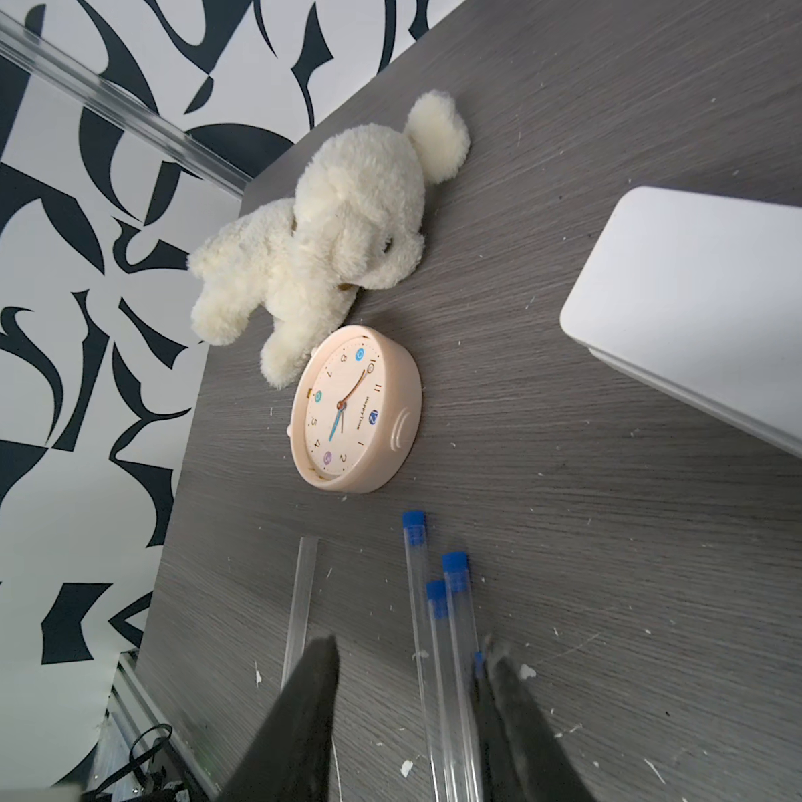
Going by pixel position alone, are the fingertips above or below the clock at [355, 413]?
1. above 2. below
2
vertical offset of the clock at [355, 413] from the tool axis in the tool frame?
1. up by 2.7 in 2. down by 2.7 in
2
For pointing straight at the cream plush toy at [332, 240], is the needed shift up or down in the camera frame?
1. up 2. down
1
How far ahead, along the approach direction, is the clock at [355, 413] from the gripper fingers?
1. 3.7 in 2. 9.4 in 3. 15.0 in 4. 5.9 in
2
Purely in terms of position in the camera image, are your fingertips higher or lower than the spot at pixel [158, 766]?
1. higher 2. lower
1
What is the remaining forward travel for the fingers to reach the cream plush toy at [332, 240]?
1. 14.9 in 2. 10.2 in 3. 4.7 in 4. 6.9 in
2
